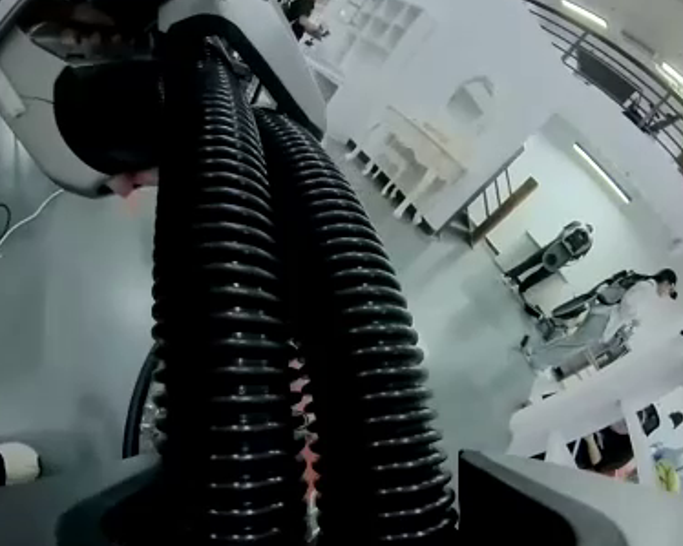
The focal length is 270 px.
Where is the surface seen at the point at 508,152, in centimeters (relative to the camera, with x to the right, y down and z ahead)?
(161.5, -120.8, 244.4)

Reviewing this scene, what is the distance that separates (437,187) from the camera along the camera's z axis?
2.82 m

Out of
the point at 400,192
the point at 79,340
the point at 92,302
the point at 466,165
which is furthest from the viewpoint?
the point at 400,192

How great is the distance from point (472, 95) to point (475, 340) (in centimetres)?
241.7

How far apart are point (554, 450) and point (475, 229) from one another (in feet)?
11.65

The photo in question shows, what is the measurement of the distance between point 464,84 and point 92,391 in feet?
11.81

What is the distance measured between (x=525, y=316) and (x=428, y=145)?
282.8 centimetres

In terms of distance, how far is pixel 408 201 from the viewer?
266.9 cm

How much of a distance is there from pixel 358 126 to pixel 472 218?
2.17 meters

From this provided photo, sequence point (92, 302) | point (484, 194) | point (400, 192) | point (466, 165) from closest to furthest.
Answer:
point (92, 302)
point (466, 165)
point (400, 192)
point (484, 194)

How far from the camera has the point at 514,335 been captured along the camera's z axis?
107.20 inches

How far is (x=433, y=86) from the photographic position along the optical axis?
2.73 m

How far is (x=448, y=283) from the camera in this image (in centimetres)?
241.5

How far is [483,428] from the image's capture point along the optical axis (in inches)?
51.93

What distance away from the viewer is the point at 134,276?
802 millimetres

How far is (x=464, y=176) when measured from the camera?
8.856ft

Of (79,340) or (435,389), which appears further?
(435,389)

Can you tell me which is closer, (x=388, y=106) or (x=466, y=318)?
(x=466, y=318)

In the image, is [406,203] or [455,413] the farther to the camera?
[406,203]

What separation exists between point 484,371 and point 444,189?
6.162 ft

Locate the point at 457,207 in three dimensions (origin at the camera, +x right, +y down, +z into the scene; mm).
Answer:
(1203, -703, 2800)

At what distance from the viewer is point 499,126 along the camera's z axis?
96.36 inches

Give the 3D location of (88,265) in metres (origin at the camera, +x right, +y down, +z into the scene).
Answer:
(-0.833, -0.054, 0.720)
